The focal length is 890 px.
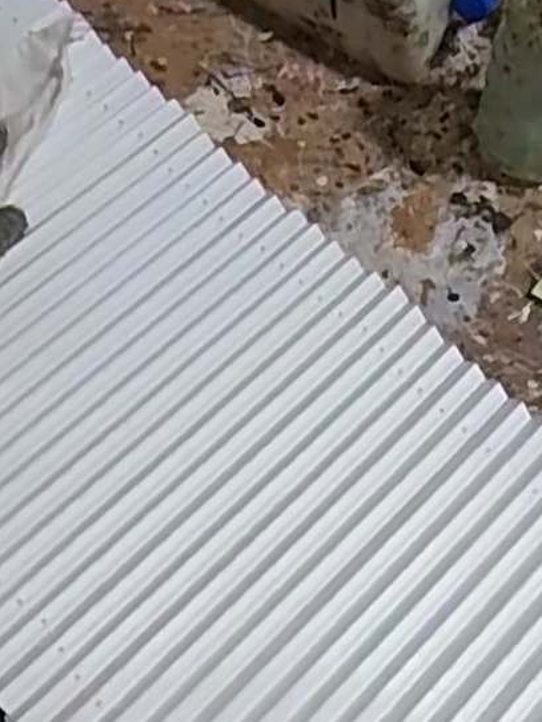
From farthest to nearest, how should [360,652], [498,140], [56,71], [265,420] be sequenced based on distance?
[498,140], [56,71], [265,420], [360,652]

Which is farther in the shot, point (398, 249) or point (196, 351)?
point (398, 249)

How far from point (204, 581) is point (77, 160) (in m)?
0.247

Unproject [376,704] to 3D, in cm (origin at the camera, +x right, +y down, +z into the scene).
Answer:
(5.0, 16.3, 41.7)

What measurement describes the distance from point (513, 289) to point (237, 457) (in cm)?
24.4

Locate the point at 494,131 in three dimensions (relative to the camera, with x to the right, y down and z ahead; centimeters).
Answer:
(14.9, -15.2, 58.4)

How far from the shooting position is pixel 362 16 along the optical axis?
591 millimetres

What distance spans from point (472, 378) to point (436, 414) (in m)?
0.028

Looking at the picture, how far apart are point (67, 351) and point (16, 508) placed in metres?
0.088

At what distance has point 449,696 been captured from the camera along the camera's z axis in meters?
0.415

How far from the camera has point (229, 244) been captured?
1.673ft

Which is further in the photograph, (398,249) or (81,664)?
(398,249)

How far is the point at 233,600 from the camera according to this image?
43.9 centimetres

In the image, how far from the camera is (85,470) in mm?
465

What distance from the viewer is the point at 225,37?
654 mm

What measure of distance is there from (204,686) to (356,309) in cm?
21.2

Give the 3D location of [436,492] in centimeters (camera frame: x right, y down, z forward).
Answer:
(8.6, 6.8, 45.5)

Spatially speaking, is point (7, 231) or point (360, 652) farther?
point (7, 231)

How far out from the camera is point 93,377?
48.4 centimetres

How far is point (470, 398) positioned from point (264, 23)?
343 millimetres

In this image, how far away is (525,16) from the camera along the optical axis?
49.2cm

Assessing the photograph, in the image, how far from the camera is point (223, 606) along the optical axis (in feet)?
1.437

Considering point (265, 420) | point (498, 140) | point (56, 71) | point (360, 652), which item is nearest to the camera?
point (360, 652)
